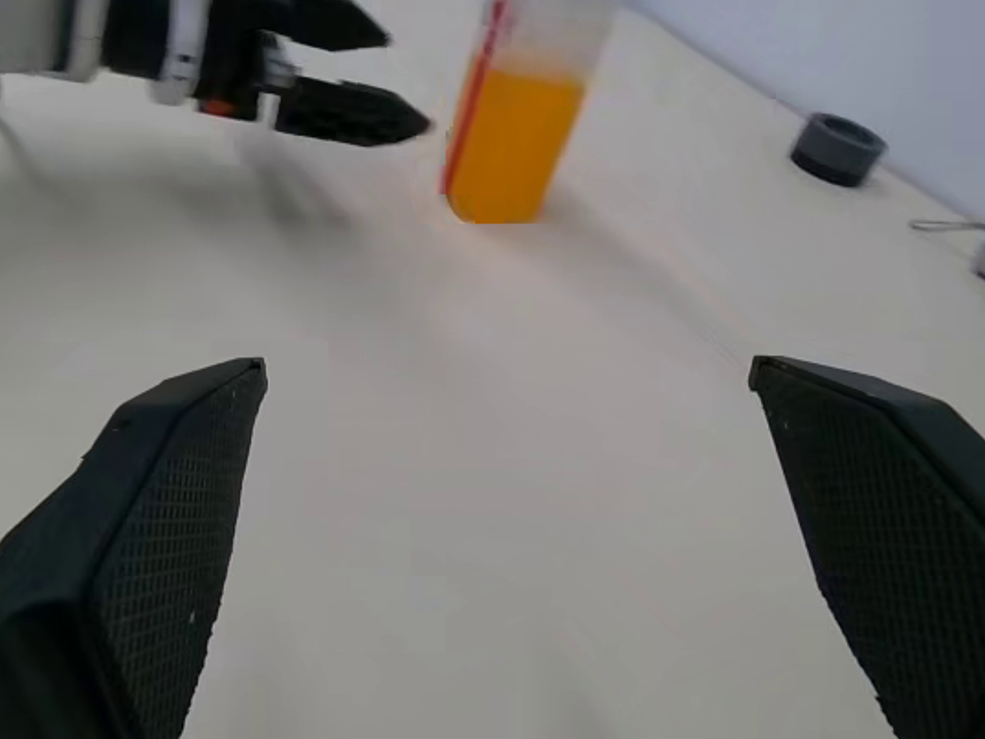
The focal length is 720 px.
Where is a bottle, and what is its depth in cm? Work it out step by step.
Position in the image: (549, 10)
Opposite edges: (481, 43), (587, 78)
Span in pixels = sqrt((587 - 481)^2 + (78 - 43)^2) = 112 px
True span ≈ 5.9 cm
Distance from the camera = focal length * true span / span in pixels = 720 * 5.9 / 112 = 37.9 cm
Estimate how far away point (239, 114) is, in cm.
33.3
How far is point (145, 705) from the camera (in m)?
0.064
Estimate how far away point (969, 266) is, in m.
0.518
